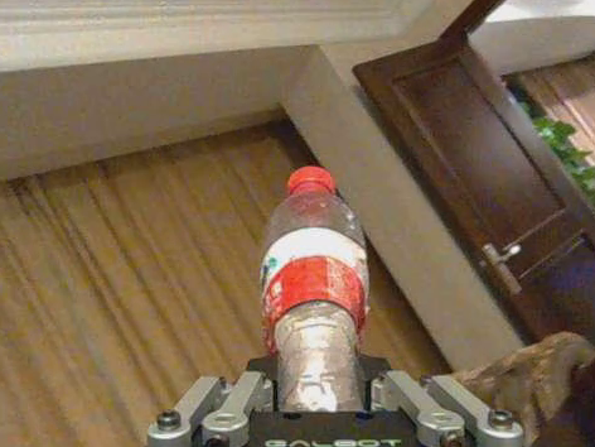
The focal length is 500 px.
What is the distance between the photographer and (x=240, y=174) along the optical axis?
9.673 ft

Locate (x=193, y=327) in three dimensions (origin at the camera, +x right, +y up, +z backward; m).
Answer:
(-0.494, -0.495, -2.324)

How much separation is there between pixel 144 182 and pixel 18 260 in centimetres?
75.0

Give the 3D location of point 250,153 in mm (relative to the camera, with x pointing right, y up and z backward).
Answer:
(-291, 426, -3075)

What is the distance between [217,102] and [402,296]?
1.54 m

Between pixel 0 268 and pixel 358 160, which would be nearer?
pixel 0 268

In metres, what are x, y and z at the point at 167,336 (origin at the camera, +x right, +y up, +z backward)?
(-0.596, -0.516, -2.230)

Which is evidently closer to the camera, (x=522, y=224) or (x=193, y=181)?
(x=522, y=224)

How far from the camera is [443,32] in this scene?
2.77m

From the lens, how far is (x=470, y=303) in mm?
2293

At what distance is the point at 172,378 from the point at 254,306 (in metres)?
0.55

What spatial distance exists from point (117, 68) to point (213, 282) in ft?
3.62

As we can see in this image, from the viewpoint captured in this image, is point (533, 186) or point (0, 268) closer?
point (0, 268)

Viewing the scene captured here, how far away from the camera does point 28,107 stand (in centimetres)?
181.9

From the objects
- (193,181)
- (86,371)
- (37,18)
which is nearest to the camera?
(37,18)

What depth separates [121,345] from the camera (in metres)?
2.10

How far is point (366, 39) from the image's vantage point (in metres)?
2.75

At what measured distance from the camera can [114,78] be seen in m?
1.93

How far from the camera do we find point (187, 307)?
2.36m

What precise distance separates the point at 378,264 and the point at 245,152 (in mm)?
1062

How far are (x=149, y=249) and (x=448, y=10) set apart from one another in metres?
2.02

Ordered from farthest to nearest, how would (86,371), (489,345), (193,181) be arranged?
(193,181), (489,345), (86,371)

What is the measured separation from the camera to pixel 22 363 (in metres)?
1.88
